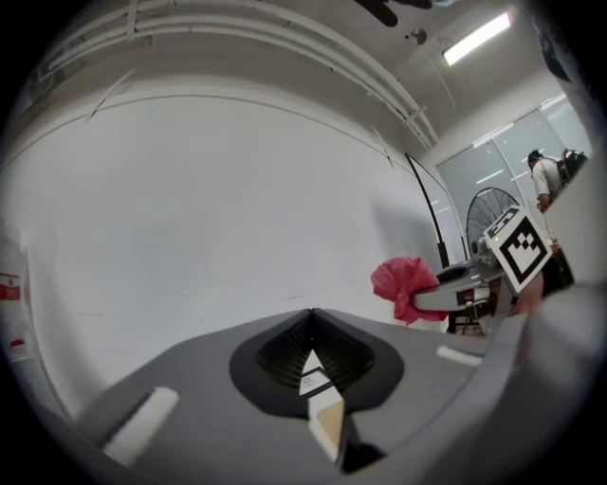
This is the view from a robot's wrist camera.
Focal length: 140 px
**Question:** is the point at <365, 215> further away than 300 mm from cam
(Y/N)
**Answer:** Y

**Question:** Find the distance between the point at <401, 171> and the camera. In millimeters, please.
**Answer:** 1335 mm

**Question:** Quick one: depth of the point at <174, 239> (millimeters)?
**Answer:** 344 mm

